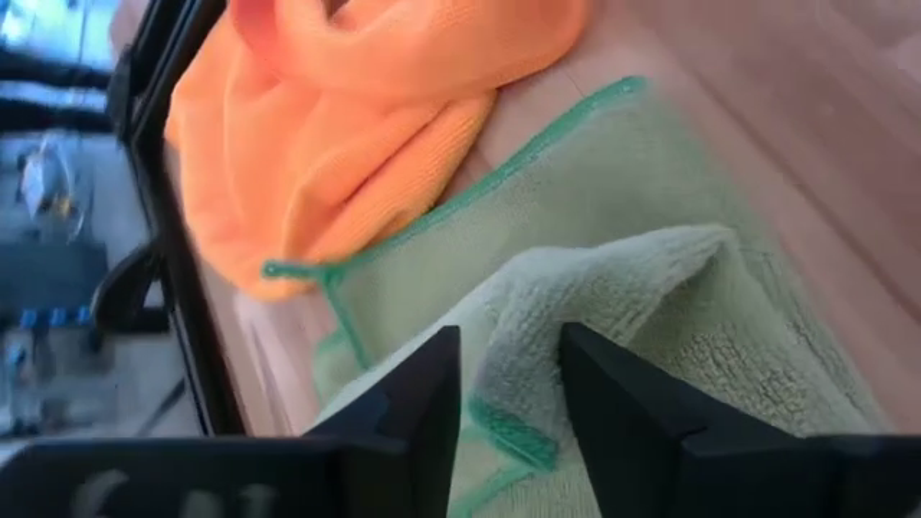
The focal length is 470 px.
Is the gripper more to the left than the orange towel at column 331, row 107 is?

no

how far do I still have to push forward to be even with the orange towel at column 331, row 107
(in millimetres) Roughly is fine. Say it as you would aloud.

one hundred thirty-eight millimetres

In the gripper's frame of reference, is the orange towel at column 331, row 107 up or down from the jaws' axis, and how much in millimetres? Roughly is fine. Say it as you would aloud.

up fifty millimetres

